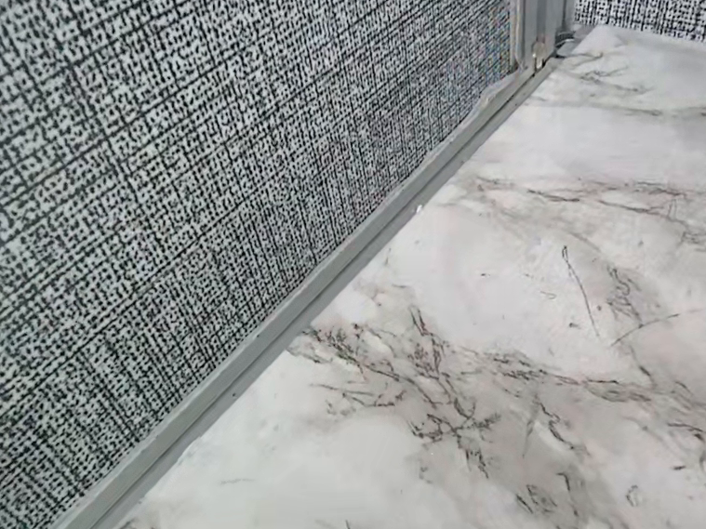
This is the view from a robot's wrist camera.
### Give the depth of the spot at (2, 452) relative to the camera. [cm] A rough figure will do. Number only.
28

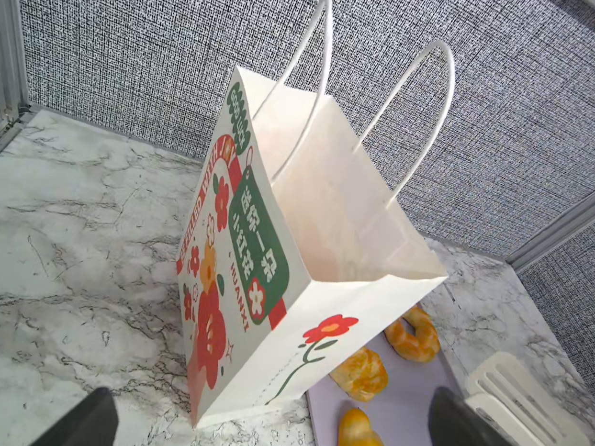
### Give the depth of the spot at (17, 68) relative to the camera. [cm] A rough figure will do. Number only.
46

